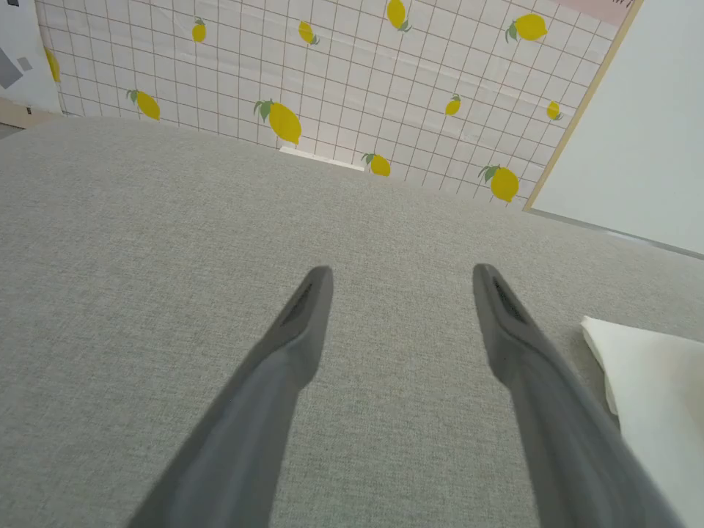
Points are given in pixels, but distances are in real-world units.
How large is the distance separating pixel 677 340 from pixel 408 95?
74.4 cm

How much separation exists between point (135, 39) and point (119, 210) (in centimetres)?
79.2

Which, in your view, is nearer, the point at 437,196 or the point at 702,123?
the point at 437,196

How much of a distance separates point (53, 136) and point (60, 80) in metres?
0.775

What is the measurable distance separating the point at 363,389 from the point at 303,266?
108mm

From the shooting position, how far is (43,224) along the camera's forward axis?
0.272 meters

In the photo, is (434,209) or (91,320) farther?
(434,209)

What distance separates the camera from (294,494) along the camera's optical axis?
17.2 cm

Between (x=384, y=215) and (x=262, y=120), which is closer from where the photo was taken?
(x=384, y=215)

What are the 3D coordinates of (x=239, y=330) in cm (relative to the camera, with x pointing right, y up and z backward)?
(-6.8, -4.0, -22.9)

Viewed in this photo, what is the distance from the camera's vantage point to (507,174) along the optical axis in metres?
0.925

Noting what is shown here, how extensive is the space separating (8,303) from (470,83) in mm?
869

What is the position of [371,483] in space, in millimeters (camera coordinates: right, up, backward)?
(9, -108, -179)

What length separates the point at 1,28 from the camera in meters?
0.855

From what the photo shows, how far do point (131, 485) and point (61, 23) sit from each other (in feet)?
3.595

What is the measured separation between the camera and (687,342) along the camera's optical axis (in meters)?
0.276

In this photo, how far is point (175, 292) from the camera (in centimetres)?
24.3

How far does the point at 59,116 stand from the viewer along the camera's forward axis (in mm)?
981

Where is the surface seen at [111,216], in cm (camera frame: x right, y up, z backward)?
(-18.3, 3.6, -28.9)

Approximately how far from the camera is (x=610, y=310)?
31.0 centimetres

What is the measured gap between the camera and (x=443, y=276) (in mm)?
300

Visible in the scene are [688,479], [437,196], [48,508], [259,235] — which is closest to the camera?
[48,508]

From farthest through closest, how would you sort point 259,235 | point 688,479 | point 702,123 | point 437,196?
1. point 702,123
2. point 437,196
3. point 259,235
4. point 688,479
